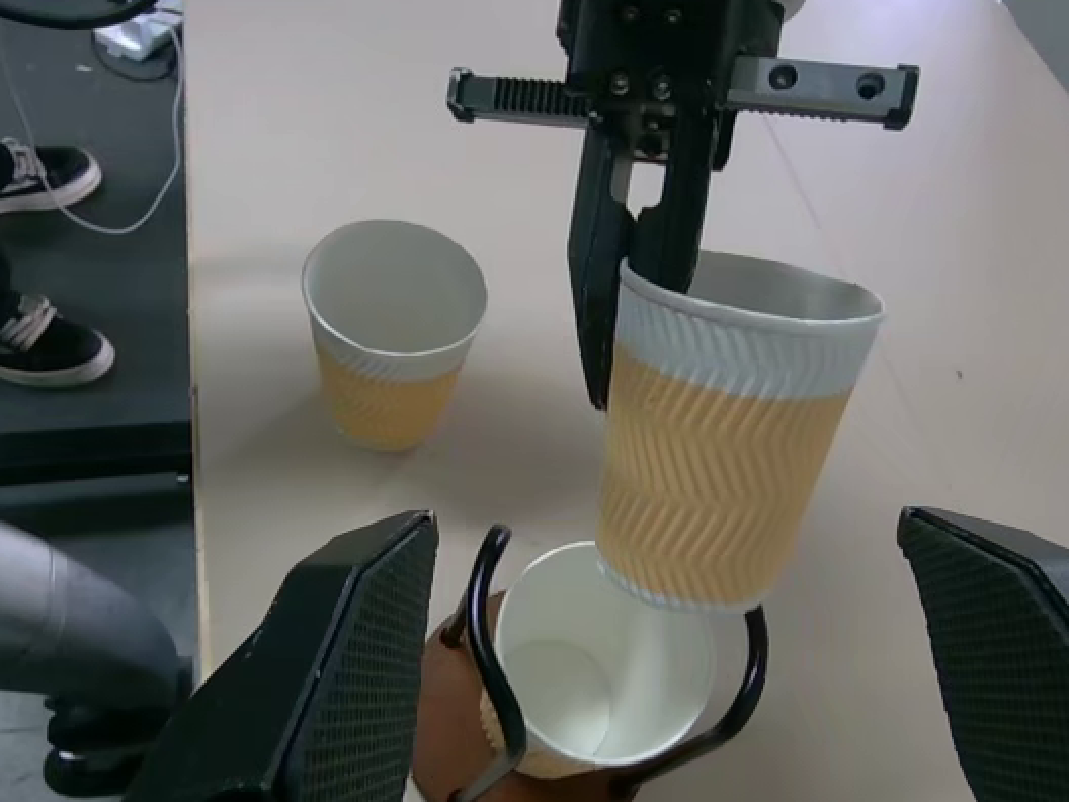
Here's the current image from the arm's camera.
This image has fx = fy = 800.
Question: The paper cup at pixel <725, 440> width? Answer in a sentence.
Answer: The paper cup at pixel <725, 440> is roughly 58 millimeters across.

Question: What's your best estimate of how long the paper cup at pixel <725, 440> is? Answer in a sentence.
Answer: In the real world, the longest dimension of the paper cup at pixel <725, 440> is about 99 millimeters.

